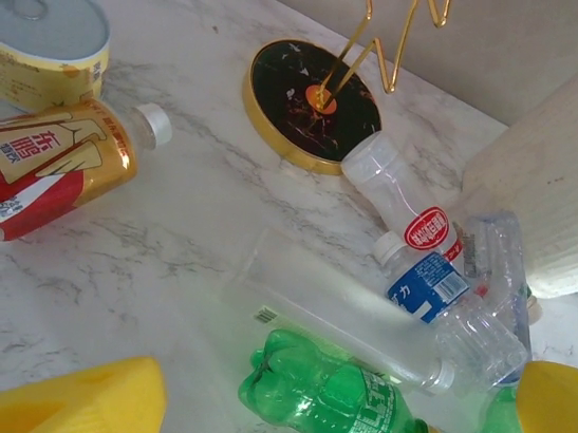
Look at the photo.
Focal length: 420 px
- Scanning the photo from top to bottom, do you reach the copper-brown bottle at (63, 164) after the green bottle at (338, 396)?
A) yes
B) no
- B) no
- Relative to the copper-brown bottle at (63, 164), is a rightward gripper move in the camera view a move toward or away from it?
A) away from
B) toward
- A) away from
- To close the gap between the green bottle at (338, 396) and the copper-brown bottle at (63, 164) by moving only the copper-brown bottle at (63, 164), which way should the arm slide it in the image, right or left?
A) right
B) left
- A) right
